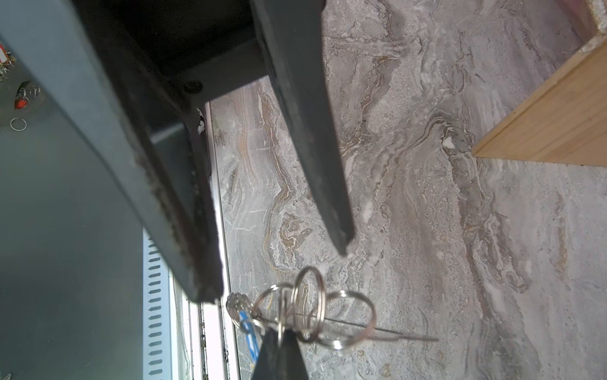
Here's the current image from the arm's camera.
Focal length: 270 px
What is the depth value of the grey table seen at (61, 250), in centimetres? 39.4
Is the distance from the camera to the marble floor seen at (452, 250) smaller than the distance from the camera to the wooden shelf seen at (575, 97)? No
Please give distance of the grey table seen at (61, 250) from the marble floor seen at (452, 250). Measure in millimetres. 604
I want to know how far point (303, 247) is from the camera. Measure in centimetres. 40.4
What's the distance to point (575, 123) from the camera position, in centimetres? 36.9
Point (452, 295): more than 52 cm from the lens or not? No
